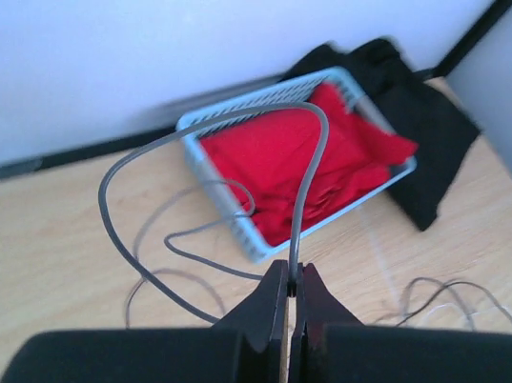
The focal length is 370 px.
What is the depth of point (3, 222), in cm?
42.4
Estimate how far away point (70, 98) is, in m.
0.427
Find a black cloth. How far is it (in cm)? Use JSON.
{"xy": [421, 114], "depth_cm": 67.4}
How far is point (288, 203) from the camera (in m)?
0.504
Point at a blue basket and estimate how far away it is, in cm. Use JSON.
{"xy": [296, 90], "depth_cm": 57.8}
